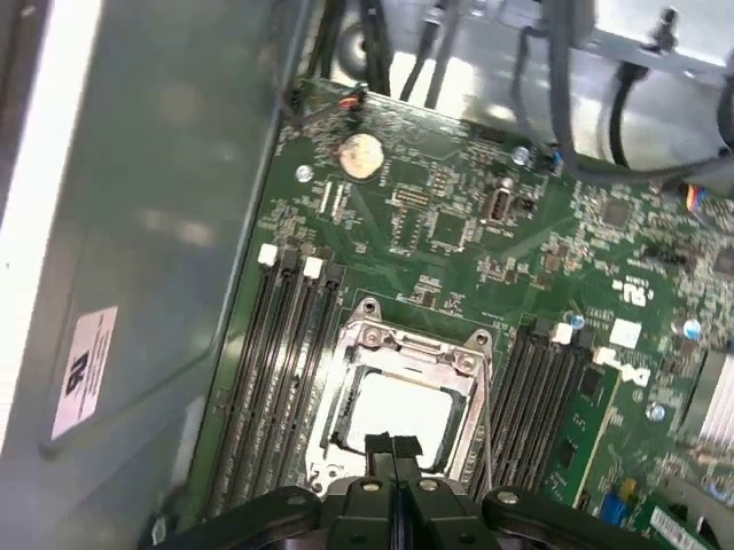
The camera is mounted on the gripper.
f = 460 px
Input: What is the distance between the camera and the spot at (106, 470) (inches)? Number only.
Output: 5.5
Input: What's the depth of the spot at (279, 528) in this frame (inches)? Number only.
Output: 3.8
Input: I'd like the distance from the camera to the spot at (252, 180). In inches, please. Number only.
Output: 8.0
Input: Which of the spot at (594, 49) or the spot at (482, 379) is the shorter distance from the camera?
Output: spot at (594, 49)
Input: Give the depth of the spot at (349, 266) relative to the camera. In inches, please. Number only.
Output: 8.6
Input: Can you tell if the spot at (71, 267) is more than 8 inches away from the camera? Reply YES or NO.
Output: NO
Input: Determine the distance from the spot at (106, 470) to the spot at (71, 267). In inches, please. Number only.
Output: 3.1
